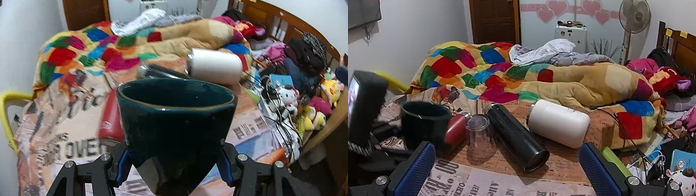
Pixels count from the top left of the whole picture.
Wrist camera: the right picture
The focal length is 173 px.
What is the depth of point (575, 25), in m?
1.688
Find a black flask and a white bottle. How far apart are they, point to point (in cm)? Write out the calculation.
Black flask: at (515, 136), depth ≈ 34.7 cm
White bottle: at (558, 123), depth ≈ 35.1 cm
Offset in the image plane ≈ 9.5 cm
Depth offset = 35.1 − 34.7 = 0.4 cm
Distance = √(offset in the image plane² + depth offset²) = √(9.5² + 0.4²) = 9.5 cm
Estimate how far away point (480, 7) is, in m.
2.626
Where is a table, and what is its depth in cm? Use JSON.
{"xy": [511, 193], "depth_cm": 29.5}
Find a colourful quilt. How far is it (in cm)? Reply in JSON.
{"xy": [511, 76], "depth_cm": 90.0}
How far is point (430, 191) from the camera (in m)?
0.302
